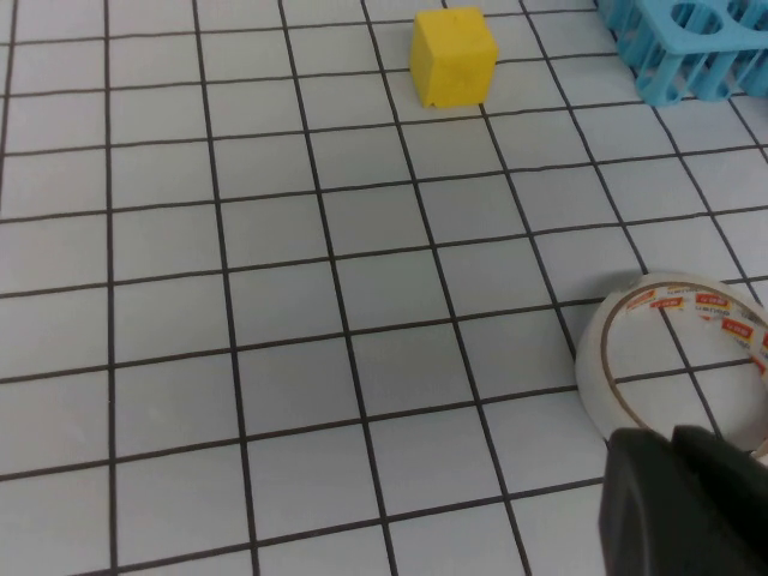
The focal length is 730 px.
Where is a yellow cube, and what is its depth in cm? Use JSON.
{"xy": [454, 51], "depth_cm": 40.2}
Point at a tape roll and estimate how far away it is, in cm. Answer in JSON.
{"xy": [715, 303], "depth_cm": 35.6}
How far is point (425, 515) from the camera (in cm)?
29.5
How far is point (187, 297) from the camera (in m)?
0.341
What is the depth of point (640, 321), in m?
0.359
